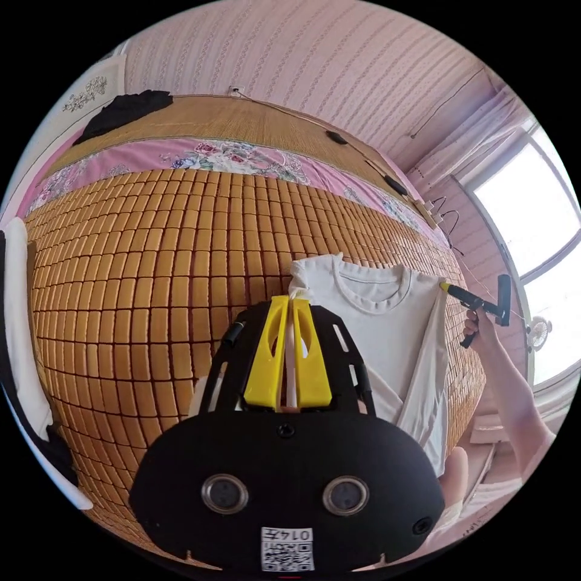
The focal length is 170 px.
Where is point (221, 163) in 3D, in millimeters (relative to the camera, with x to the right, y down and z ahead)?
(-146, -274, 272)

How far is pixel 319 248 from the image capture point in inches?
10.92

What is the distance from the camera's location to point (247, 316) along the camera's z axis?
3.85 inches

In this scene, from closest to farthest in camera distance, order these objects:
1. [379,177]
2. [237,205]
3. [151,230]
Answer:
1. [151,230]
2. [237,205]
3. [379,177]

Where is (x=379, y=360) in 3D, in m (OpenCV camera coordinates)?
(0.147, 0.107, 0.253)

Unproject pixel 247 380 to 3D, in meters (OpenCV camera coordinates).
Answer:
(-0.019, 0.036, 0.066)

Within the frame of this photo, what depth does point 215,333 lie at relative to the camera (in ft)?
0.568

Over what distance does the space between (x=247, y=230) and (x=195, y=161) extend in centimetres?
22.4

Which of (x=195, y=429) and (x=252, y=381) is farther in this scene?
(x=252, y=381)

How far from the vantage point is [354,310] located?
26.1cm

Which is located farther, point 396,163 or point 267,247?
point 396,163

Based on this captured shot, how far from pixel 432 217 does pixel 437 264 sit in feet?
1.342

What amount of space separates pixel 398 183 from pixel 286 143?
0.615 m

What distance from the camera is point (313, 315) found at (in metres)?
0.102

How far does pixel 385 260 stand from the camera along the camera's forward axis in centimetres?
35.4

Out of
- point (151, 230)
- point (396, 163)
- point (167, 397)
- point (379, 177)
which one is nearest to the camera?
point (167, 397)

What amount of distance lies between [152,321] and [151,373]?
5.6 cm

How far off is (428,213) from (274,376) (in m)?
1.093

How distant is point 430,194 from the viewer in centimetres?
113.9

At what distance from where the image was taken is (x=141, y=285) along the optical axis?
0.152 m

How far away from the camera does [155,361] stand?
0.135 m

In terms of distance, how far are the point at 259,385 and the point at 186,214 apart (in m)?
0.255
